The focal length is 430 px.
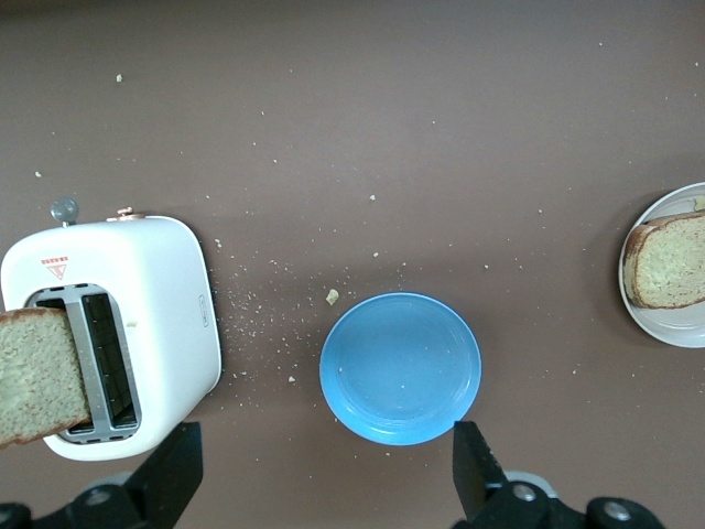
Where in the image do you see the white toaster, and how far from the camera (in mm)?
(143, 298), 382 mm

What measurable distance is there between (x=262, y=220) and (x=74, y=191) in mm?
236

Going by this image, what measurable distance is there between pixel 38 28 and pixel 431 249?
0.528 m

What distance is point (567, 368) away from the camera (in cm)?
54.5

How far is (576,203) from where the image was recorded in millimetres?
513

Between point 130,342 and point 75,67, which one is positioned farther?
point 75,67

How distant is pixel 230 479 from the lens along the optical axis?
1.900 feet

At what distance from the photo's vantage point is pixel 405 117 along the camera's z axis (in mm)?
501

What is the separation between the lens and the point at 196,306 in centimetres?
48.0

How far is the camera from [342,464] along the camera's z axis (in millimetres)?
572

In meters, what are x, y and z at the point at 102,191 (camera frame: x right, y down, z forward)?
(-0.311, -0.096, 0.521)

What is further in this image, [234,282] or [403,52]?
[234,282]

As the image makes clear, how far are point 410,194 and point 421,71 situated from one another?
142 mm

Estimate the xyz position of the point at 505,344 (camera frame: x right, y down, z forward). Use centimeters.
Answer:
(18.9, 9.5, 54.2)

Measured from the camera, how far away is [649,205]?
511mm

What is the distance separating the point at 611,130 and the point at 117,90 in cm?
58.7

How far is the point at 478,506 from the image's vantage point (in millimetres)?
114

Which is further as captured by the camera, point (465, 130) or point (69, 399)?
point (465, 130)
